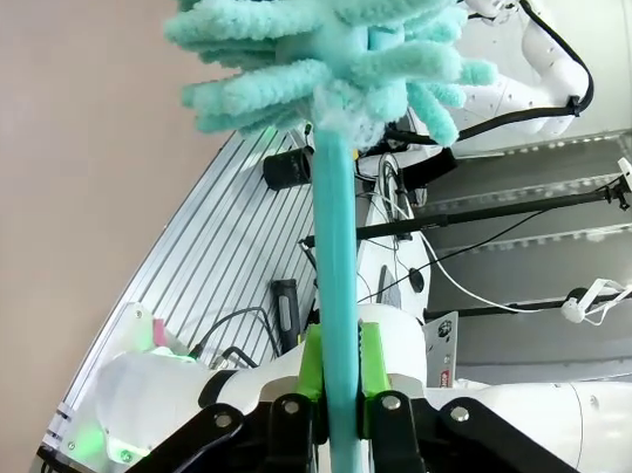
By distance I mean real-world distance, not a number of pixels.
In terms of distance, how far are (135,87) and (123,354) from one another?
346 millimetres

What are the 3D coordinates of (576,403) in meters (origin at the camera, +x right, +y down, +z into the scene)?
(0.224, 0.143, 0.298)

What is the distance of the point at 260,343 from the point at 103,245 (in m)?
0.478

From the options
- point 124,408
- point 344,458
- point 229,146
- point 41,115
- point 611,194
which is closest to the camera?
point 344,458

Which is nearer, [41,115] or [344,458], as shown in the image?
[344,458]

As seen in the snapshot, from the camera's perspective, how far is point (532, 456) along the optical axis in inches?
3.04

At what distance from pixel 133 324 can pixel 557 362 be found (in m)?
2.825

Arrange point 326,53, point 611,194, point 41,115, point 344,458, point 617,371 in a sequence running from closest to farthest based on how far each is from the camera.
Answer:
point 326,53
point 344,458
point 41,115
point 611,194
point 617,371

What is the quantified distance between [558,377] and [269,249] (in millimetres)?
2484

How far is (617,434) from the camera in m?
0.266

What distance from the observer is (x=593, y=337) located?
2465 millimetres

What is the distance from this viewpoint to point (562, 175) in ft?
11.382

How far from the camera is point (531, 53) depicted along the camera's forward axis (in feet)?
2.829

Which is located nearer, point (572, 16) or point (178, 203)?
point (178, 203)

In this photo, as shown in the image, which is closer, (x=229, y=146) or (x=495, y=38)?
(x=229, y=146)

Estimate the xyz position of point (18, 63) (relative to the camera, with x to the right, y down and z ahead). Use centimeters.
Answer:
(-27.7, -16.2, 30.3)

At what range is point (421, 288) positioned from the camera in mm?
1518

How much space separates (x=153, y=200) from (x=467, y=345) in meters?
2.896

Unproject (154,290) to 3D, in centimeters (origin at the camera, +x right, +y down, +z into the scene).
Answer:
(-24.0, 8.1, 59.7)

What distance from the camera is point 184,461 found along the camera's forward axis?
0.082m

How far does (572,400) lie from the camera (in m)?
0.300

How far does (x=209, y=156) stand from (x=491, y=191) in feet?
12.027

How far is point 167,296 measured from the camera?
0.620 metres
